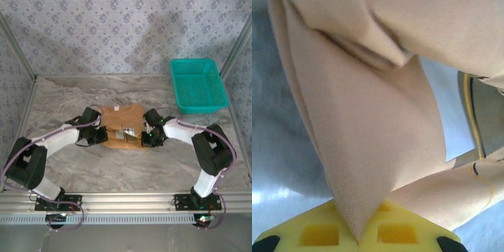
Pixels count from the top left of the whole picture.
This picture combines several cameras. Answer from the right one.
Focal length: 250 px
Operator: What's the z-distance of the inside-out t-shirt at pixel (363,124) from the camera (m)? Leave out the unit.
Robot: 0.085
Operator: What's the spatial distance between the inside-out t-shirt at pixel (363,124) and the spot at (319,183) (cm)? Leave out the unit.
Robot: 6.4
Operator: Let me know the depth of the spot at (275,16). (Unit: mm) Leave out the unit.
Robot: 85
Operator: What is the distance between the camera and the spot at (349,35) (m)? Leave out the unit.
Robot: 0.080
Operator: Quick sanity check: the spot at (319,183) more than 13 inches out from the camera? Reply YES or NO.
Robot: NO.
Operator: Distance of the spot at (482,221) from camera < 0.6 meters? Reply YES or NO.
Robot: YES.
